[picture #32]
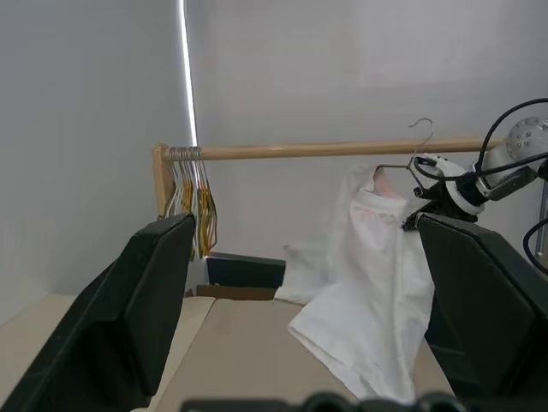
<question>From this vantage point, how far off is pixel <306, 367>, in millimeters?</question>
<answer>514 millimeters.</answer>
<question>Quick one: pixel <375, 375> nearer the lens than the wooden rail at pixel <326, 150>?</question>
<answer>Yes.</answer>
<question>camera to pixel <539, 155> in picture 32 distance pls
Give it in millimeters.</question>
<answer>378 millimeters.</answer>
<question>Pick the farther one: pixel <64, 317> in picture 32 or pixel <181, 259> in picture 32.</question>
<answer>Pixel <181, 259> in picture 32.</answer>
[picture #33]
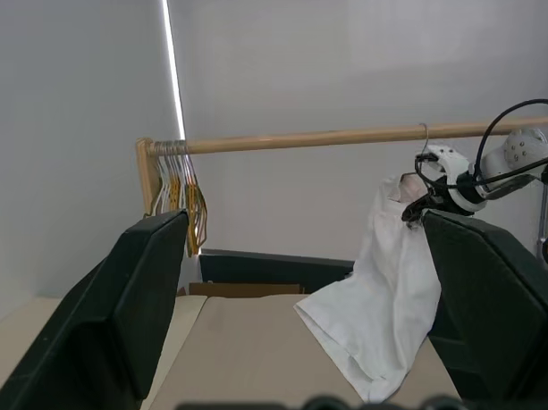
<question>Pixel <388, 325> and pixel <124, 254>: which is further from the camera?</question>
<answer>Pixel <388, 325>.</answer>
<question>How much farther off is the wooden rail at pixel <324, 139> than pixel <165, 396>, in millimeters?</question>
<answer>159 millimeters.</answer>
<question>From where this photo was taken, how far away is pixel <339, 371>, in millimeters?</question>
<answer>499 millimeters.</answer>
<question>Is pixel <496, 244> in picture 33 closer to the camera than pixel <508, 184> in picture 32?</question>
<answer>Yes.</answer>
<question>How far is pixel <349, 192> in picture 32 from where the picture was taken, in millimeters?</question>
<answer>634 millimeters.</answer>
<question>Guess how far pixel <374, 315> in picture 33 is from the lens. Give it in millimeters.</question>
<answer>590 millimeters.</answer>
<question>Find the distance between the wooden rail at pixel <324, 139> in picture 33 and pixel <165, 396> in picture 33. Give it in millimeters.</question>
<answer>481 millimeters.</answer>
